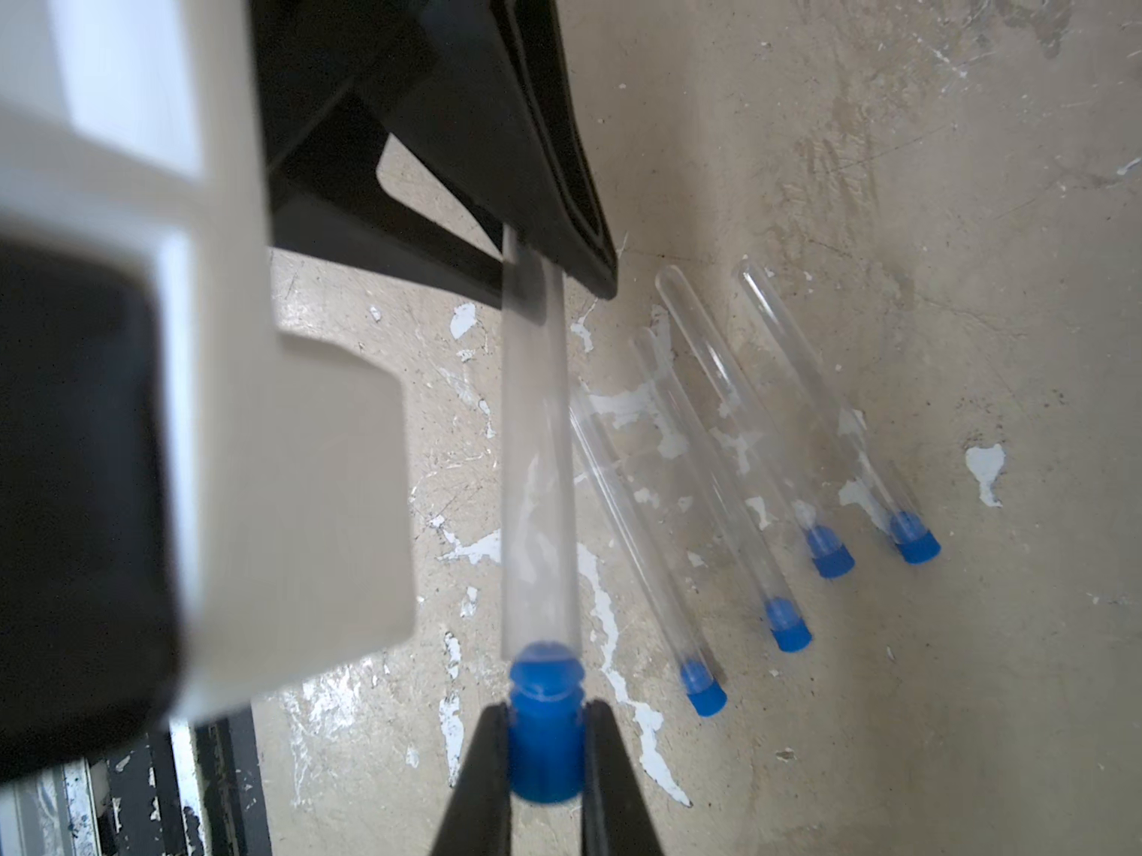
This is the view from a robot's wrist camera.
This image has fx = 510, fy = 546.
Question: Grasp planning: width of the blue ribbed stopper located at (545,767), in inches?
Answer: 0.5 in.

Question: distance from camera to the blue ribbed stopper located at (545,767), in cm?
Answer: 8.5 cm.

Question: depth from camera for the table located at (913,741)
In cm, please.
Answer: 25.2 cm.

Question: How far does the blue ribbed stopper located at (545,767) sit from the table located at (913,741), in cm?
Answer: 26.5 cm.

